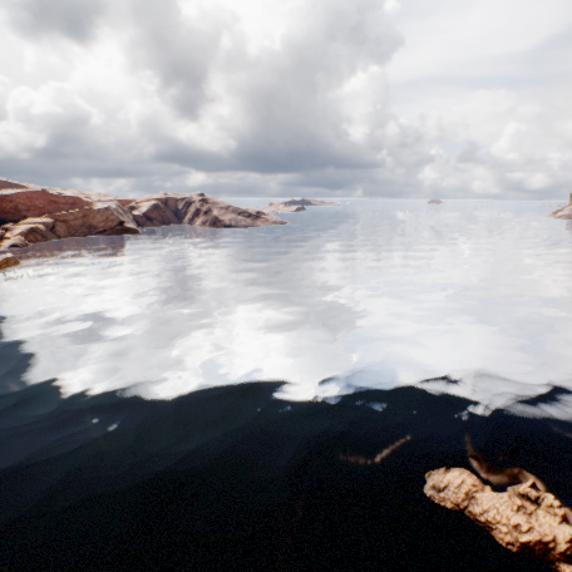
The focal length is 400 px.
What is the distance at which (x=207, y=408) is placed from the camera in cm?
2379

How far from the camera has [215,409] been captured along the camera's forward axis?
2361cm

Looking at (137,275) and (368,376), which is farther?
(137,275)

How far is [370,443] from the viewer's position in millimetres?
19462

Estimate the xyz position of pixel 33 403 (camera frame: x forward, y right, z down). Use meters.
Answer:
(25.52, -15.05, 7.18)

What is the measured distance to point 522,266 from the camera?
63.0 meters

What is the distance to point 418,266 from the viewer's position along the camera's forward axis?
64875 millimetres

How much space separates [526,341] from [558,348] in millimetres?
2434

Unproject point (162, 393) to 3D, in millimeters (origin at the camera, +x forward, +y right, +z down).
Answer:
(25885, -7655, 6853)

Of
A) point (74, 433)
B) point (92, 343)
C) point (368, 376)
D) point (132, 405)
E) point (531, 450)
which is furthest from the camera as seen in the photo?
point (92, 343)

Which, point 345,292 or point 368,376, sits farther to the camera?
point 345,292

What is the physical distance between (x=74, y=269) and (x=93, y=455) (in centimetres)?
5534

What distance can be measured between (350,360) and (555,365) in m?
15.0

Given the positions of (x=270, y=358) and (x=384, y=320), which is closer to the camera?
(x=270, y=358)

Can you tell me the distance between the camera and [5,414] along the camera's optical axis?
24368 millimetres

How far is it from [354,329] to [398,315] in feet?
21.0

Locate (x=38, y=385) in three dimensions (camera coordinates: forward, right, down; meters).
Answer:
(27.83, -16.05, 6.66)

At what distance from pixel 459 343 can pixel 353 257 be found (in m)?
43.8

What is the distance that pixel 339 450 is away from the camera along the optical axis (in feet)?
62.5

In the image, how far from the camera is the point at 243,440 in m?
20.4

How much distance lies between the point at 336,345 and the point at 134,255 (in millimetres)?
59972

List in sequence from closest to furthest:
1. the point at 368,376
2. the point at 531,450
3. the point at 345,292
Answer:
the point at 531,450
the point at 368,376
the point at 345,292

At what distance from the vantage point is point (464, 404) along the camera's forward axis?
74.0 ft
